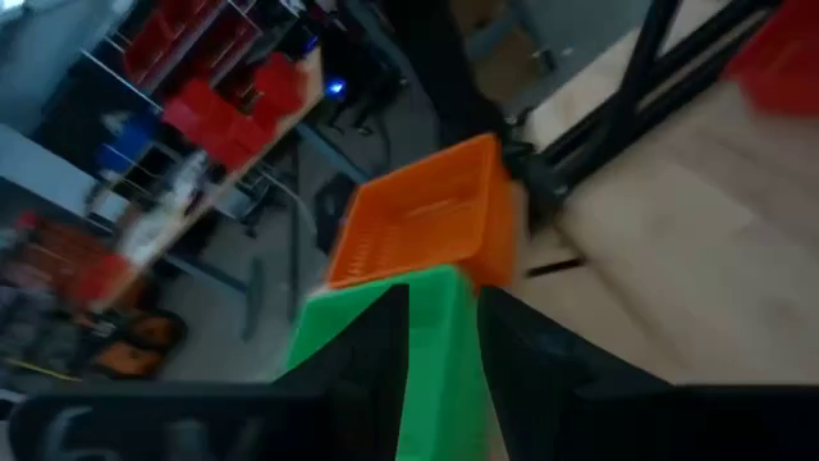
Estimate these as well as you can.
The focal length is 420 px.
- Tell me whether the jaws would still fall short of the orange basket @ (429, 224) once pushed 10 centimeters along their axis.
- Yes
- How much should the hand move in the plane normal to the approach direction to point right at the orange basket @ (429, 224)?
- Right by 0.4 centimeters, then down by 6.5 centimeters
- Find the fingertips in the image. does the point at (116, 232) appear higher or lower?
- Higher
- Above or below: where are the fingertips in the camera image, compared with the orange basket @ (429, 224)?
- Below
